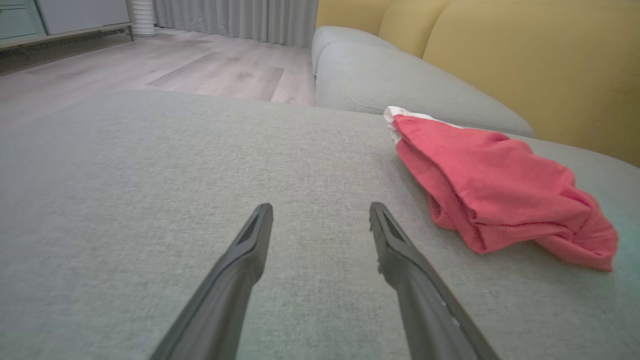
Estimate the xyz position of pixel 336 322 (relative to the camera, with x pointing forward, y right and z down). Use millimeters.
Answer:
(132, 9, 72)

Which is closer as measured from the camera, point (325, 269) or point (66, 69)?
point (325, 269)

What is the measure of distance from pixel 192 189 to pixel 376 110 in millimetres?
486

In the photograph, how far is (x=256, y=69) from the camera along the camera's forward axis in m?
1.963

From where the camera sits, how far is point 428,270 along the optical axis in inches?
2.82

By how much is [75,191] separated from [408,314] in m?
0.234

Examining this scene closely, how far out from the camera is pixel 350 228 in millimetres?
179

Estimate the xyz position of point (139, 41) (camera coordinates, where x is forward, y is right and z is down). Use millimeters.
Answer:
(2209, -1687, -1398)

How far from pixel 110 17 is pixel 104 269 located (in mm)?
2759

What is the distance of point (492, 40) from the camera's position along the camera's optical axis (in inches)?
35.22

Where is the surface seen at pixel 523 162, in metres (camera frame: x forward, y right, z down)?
(0.195, 0.166, -0.023)

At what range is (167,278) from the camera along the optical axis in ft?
0.446

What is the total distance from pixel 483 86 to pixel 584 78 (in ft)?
1.193

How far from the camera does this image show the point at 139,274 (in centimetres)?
13.5

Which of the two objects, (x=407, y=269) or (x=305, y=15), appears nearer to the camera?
(x=407, y=269)

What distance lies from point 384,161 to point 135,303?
22.9 centimetres

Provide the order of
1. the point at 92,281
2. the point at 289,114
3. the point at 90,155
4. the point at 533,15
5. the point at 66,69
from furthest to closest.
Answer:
the point at 66,69
the point at 533,15
the point at 289,114
the point at 90,155
the point at 92,281

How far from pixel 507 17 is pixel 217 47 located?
252.4 centimetres

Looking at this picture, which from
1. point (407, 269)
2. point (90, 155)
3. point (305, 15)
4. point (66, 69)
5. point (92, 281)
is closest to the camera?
point (407, 269)

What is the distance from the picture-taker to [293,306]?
0.442ft

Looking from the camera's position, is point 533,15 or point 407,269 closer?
point 407,269

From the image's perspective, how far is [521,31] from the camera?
766 mm

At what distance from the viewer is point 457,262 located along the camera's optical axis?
17.0 cm
